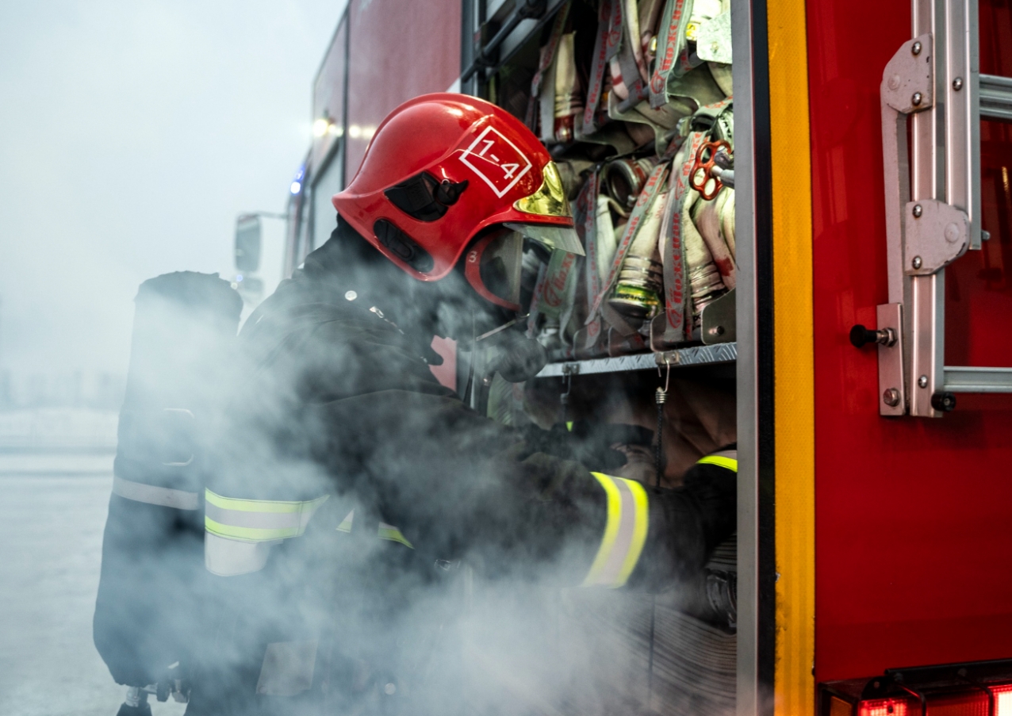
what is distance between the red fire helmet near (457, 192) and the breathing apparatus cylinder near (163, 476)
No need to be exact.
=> 0.6 m
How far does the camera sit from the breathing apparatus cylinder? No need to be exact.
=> 1.2 m
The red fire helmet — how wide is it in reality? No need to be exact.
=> 0.3 m
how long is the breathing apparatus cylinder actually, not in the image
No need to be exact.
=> 0.6 m
